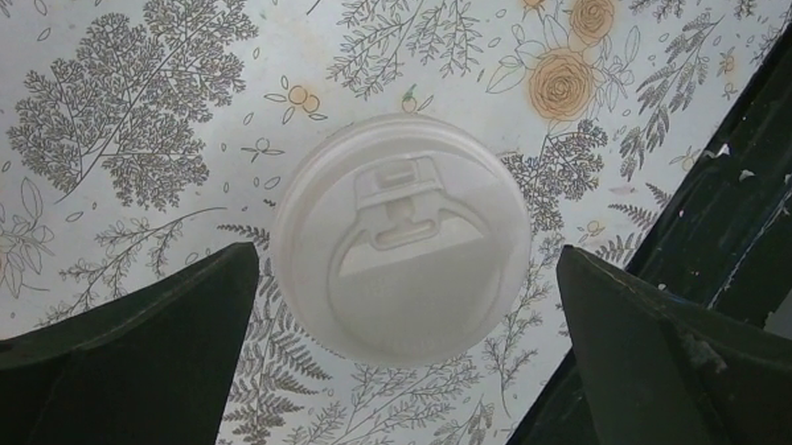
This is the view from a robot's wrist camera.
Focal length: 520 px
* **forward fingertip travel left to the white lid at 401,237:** 0.5 inches
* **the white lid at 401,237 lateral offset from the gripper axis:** left: 0.1 inches
